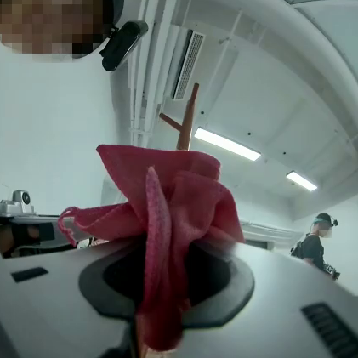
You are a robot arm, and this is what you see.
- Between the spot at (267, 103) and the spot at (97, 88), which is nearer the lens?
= spot at (97, 88)
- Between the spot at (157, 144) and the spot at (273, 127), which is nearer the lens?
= spot at (273, 127)
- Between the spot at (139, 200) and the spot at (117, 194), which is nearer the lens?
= spot at (139, 200)
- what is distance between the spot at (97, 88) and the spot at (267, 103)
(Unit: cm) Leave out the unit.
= 250
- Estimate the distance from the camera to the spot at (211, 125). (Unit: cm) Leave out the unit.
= 227
